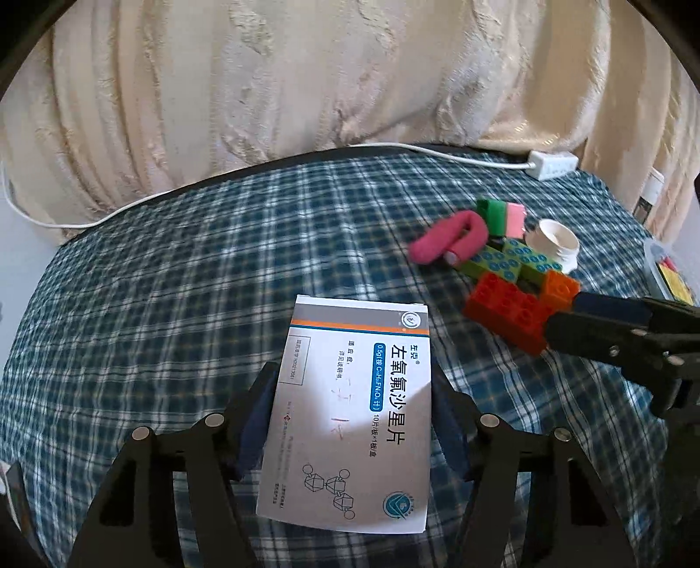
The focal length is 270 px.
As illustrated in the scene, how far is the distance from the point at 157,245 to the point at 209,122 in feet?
0.638

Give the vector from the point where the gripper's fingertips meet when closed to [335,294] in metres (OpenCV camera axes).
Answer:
(-0.010, -0.036, 0.060)

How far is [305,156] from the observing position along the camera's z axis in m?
0.369

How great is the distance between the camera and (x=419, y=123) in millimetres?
346

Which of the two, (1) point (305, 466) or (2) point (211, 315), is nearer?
(1) point (305, 466)

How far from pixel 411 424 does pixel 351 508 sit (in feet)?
0.128

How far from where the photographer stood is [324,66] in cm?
26.5

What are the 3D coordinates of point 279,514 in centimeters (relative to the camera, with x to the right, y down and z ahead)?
(-2.5, 7.7, 6.9)

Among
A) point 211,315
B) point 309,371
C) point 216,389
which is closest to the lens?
point 309,371

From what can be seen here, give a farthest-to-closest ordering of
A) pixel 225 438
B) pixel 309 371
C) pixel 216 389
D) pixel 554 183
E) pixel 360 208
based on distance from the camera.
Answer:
pixel 554 183 > pixel 360 208 > pixel 216 389 > pixel 309 371 > pixel 225 438

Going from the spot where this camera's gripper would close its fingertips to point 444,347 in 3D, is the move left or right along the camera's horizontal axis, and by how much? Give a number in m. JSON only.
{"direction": "right", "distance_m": 0.058}

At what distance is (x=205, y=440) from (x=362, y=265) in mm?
168

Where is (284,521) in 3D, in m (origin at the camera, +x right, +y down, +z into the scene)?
(-0.024, 0.079, 0.068)

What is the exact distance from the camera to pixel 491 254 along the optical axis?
0.192m

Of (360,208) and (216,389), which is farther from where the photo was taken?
(360,208)

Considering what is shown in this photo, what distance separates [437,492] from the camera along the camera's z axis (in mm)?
102

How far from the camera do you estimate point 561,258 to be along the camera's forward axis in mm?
193

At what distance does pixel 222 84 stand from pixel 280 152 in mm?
149

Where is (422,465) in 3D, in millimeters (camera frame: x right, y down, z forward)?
(26, 61, 81)

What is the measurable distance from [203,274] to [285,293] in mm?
87

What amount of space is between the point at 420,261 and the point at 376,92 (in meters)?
0.294

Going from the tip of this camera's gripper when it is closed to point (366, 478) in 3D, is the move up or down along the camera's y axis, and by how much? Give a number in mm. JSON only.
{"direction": "down", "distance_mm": 29}

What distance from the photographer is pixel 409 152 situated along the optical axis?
0.366m

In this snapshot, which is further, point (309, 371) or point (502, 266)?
point (502, 266)

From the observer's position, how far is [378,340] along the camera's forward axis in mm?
112

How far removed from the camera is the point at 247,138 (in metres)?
0.334

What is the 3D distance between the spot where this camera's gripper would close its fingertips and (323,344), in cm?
2.7
